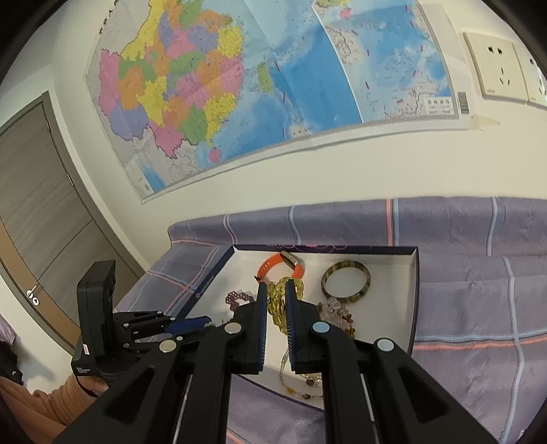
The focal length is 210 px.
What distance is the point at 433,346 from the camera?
0.135 meters

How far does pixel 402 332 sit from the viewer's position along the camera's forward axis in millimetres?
163

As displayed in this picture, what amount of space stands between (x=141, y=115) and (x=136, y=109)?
29 millimetres

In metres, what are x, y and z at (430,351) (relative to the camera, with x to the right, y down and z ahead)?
(0.146, 0.108, 0.132)

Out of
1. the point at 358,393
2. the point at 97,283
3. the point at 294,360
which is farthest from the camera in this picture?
the point at 97,283

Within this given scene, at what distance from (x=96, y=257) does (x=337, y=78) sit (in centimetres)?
157.7

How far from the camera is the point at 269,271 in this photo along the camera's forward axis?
318 mm

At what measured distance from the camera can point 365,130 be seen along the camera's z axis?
0.749 ft

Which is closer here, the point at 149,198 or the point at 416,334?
the point at 416,334

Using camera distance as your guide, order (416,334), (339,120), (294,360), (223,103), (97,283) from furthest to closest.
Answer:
(223,103) → (339,120) → (416,334) → (97,283) → (294,360)

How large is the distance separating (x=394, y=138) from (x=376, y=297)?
0.651 ft

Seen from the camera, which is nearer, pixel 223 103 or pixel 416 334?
pixel 416 334

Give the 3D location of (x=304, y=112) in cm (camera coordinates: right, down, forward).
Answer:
(4.1, -16.9, 24.9)

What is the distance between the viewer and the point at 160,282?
0.427 meters

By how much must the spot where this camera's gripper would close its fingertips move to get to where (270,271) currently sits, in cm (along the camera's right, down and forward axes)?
(-0.7, 1.7, 18.9)

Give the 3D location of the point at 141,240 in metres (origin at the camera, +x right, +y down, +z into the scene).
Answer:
(-0.776, 0.024, 1.050)

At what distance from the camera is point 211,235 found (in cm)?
50.8

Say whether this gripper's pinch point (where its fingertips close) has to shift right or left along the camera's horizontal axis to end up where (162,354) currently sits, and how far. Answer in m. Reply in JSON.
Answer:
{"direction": "left", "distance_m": 0.039}

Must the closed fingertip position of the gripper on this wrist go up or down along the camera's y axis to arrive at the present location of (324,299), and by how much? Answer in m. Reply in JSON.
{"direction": "down", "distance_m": 0.039}

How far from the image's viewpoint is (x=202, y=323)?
237 mm

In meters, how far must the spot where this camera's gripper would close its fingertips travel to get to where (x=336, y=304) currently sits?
0.104

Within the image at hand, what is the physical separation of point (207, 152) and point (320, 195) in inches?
9.30

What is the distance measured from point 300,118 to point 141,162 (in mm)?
524

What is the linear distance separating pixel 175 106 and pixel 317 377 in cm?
49.2

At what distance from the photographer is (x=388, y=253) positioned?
222mm

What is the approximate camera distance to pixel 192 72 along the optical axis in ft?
0.859
